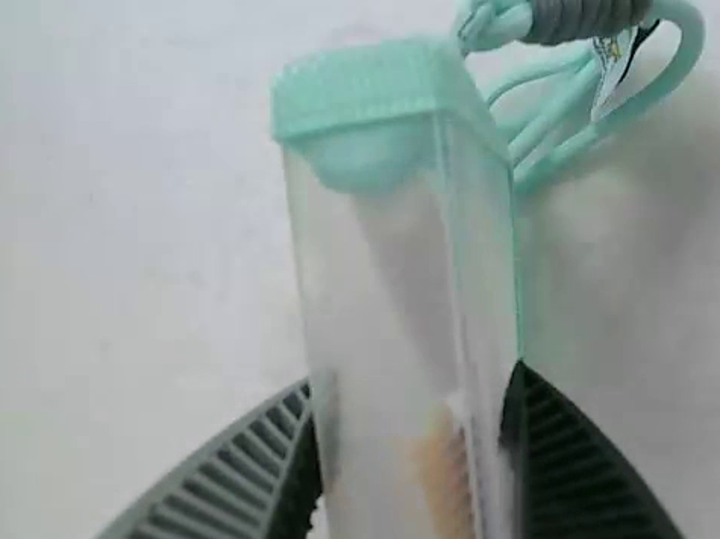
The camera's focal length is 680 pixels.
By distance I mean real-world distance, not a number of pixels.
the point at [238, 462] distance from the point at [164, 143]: 20.6 centimetres.
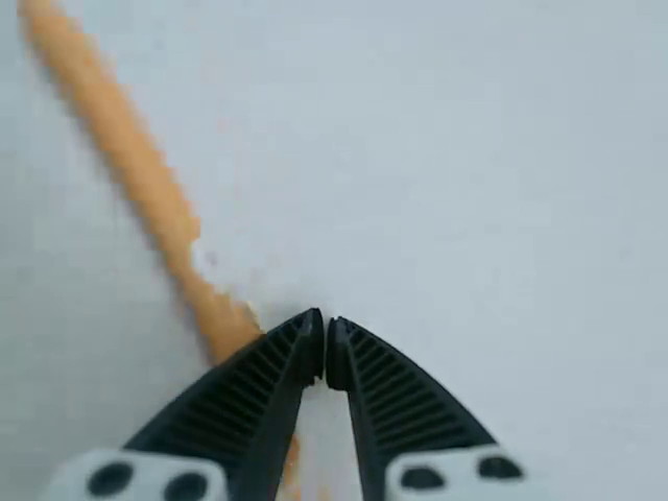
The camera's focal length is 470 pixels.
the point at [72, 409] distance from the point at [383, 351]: 9.2 centimetres.
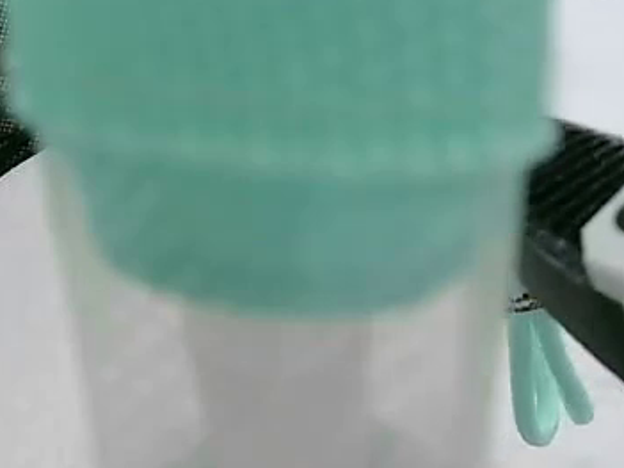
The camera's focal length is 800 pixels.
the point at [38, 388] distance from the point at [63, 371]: 1.0 centimetres.
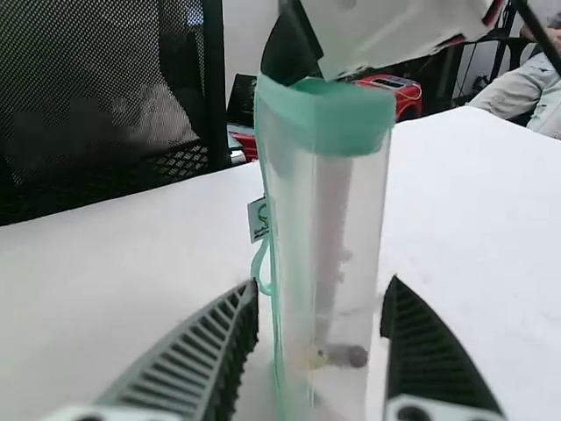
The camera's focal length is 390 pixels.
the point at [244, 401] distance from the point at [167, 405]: 20.4 centimetres.
